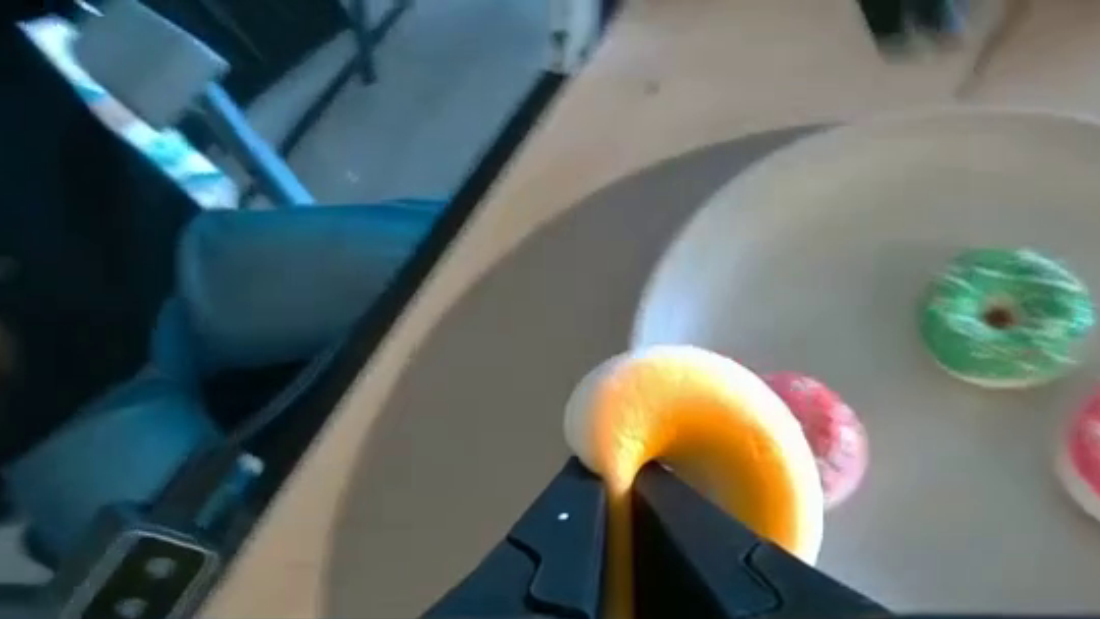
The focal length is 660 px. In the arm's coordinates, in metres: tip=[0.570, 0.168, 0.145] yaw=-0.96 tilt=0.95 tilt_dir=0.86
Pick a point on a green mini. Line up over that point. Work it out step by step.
Green mini: pixel (1005, 312)
Spot straight below the gripper: (617, 483)
Gap right in the picture ≈ 0.108 m
Gap up in the picture ≈ 0.089 m
Picture right, in the arm's axes = (cos(yaw), sin(yaw)) = (cos(-0.96), sin(-0.96)) = (0.574, -0.819)
Picture up, in the arm's axes = (-sin(yaw), cos(yaw)) = (0.819, 0.574)
Move = gap right * picture right + gap up * picture up = 0.108 * (0.574, -0.819) + 0.089 * (0.819, 0.574) = (0.135, -0.037) m
Goal = tip + move = (0.570, 0.168) + (0.135, -0.037) = (0.705, 0.131) m
Distance to move = sqrt(0.135^2 + (-0.037)^2) = 0.140 m
Lined up to begin with (within 0.02 m)? 0.140 >= 0.02, so no
